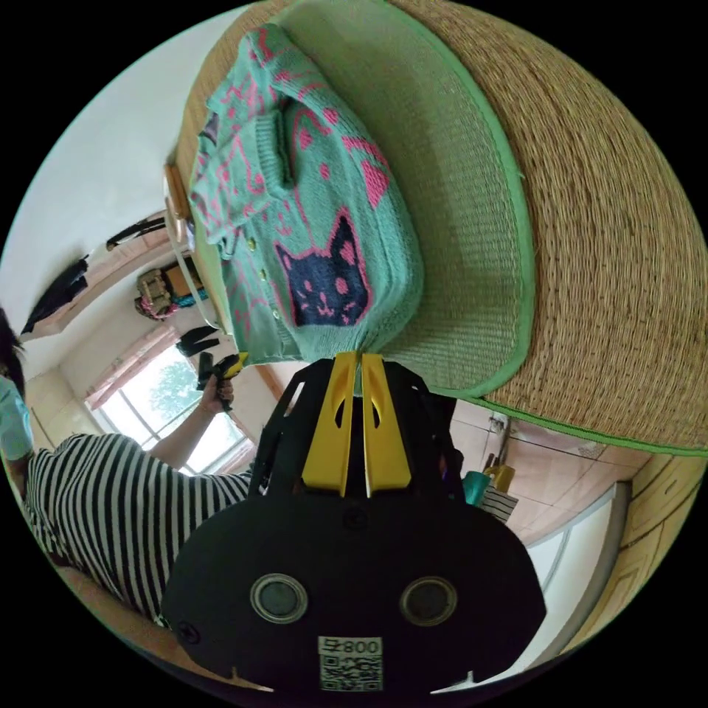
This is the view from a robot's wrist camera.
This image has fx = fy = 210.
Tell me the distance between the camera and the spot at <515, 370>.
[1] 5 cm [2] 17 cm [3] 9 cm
[2]
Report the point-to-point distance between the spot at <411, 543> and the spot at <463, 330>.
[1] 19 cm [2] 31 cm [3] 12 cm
[1]
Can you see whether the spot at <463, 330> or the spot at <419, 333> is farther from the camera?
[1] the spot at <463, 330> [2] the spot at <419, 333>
[2]
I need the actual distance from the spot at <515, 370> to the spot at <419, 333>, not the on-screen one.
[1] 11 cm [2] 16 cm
[1]
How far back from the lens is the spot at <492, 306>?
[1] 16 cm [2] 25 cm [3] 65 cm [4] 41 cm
[1]
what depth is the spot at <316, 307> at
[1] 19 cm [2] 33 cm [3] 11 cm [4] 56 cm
[2]
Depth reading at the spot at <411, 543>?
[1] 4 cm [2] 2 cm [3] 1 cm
[1]
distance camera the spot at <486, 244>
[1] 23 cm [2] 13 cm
[2]
